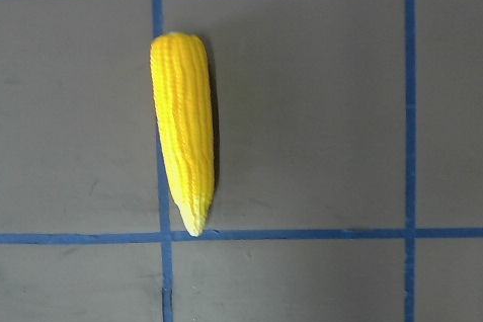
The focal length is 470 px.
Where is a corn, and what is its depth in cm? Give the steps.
Location: (177, 55)
Edge pixels: (175, 32), (196, 235)
Size in the image = sqrt((196 - 175)**2 + (235 - 32)**2) = 204 px
True size ~ 18.5 cm
Distance = focal length * true size / size in the image = 470 * 18.5 / 204 = 42.6 cm
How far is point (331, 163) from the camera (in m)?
0.456
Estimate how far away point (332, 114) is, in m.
0.453
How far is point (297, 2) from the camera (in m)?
0.446
